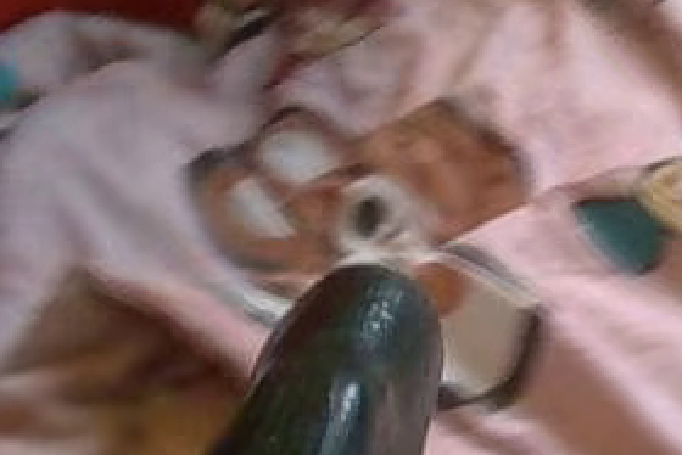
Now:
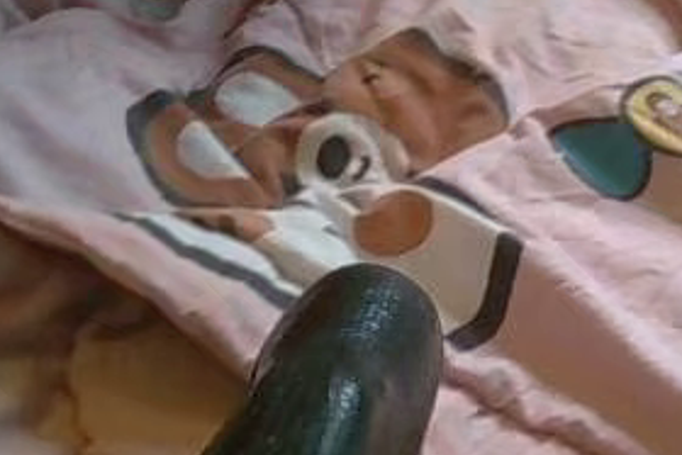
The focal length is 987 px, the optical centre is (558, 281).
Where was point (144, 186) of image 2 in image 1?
[205, 244]
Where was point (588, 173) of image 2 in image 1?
[606, 248]
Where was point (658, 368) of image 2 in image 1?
[668, 438]
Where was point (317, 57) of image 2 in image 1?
[354, 118]
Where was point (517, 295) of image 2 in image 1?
[541, 362]
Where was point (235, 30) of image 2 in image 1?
[274, 86]
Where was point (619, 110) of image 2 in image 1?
[637, 189]
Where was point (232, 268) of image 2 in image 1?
hidden
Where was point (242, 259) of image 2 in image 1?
hidden
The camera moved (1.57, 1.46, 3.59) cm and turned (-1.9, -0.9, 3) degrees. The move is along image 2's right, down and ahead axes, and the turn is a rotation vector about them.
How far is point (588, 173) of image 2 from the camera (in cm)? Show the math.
Same point in image 1: (606, 248)
Lens distortion: small
Corrected for the turn = (606, 248) rotated by (1.9, 0.9, -3) degrees = (619, 212)
Shift in y = 212 - 173 = 39 px
Pixels from centre = 212 - 281 = -69 px
Depth = (focal length * move down - pixels from centre * move ahead) / shift = (987 * 1.46 - (-69) * 3.59) / 39 = (1441.02 - (-247.71)) / 39 = 1688.73 / 39 = 43.3 cm
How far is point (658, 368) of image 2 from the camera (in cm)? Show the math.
Same point in image 1: (668, 438)
Lens distortion: small
Corrected for the turn = (668, 438) rotated by (1.9, 0.9, -3) degrees = (690, 399)
Shift in x = 690 - 658 = 32 px
Pixels from centre = 690 - 558 = 132 px
Depth = (focal length * move right - pixels from centre * move ahead) / shift = (987 * 1.57 - 132 * 3.59) / 32 = (1549.59 - 473.88) / 32 = 1075.71 / 32 = 33.6 cm
